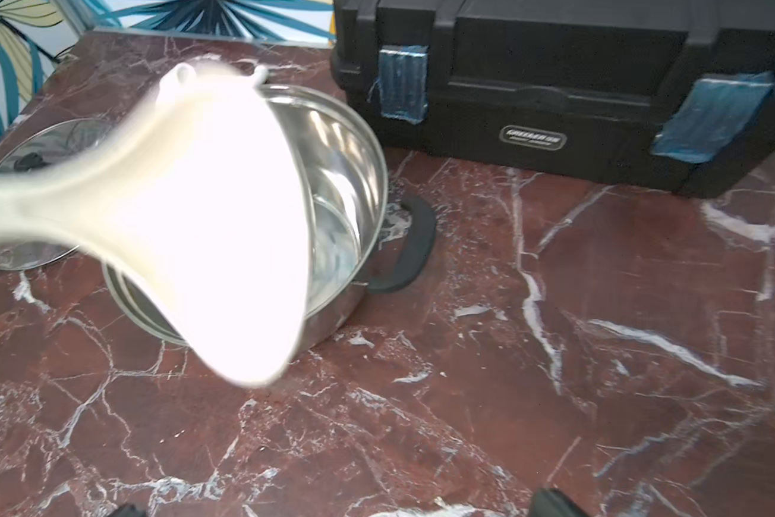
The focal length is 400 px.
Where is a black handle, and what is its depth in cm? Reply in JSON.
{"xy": [423, 229], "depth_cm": 30.3}
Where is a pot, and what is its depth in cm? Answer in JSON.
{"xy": [336, 147], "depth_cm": 40.1}
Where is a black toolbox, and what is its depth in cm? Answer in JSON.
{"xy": [566, 36], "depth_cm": 31.9}
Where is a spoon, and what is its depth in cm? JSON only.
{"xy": [185, 200], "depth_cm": 13.3}
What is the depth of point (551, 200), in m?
0.437
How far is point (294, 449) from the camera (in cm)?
37.1
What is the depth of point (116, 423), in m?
0.408
